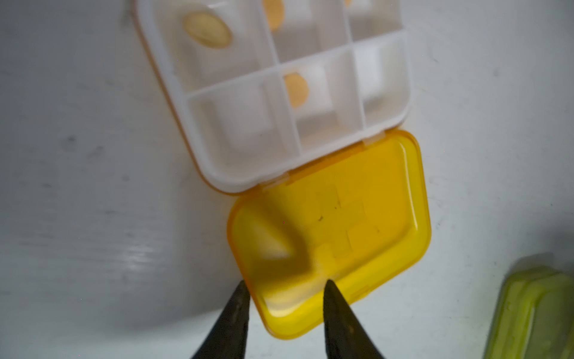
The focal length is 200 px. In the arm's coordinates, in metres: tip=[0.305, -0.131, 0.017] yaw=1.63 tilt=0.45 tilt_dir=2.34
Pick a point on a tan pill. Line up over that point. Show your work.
Tan pill: pixel (206, 27)
Where the gripper would land: (282, 283)
Error right in the picture ≈ -0.028 m
Error up in the picture ≈ 0.102 m
Picture right, in the arm's axes = (cos(yaw), sin(yaw)) = (cos(1.63), sin(1.63)) = (-0.059, 0.998)
Picture up, in the arm's axes = (-sin(yaw), cos(yaw)) = (-0.998, -0.059)
Move = error right × picture right + error up × picture up = -0.028 × (-0.059, 0.998) + 0.102 × (-0.998, -0.059) = (-0.100, -0.034) m
Target = tip + move = (0.305, -0.131) + (-0.100, -0.034) = (0.205, -0.165) m
Length of the move = √((-0.100)² + (-0.034)²) = 0.106 m
Lined up before the move (within 0.02 m)? 0.106 ≥ 0.02, so no
